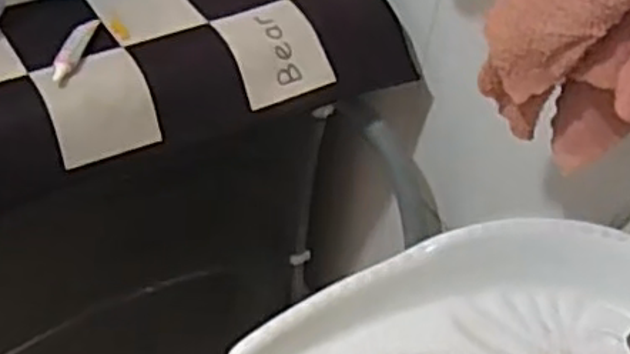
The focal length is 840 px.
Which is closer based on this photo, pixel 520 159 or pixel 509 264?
pixel 509 264

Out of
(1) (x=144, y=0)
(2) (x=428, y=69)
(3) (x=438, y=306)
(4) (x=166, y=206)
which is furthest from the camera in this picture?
(4) (x=166, y=206)

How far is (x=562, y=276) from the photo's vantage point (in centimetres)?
63.5

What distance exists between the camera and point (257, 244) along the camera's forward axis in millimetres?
1035

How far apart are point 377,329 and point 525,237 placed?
0.425 ft

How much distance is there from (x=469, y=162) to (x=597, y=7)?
0.361m

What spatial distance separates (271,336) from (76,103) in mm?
238

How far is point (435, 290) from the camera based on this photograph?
61.6 cm

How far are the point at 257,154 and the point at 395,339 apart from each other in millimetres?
409

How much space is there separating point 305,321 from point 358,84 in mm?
244

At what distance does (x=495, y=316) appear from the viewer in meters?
0.634

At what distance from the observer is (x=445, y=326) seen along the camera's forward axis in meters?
0.610

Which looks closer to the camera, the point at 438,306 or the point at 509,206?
the point at 438,306

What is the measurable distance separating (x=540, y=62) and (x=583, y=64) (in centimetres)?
2.6

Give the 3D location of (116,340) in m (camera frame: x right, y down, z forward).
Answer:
(-0.232, 0.190, 0.986)

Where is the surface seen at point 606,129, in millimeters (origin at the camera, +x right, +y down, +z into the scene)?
(186, -31, 548)

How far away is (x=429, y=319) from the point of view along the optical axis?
2.006 feet

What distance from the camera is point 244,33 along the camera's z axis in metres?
0.713

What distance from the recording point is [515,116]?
21.82 inches

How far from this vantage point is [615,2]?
0.446m

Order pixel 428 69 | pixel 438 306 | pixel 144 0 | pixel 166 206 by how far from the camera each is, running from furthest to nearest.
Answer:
1. pixel 166 206
2. pixel 428 69
3. pixel 144 0
4. pixel 438 306

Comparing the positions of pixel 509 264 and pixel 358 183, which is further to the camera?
pixel 358 183

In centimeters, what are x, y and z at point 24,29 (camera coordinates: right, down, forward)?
(-24.3, -12.3, 69.3)
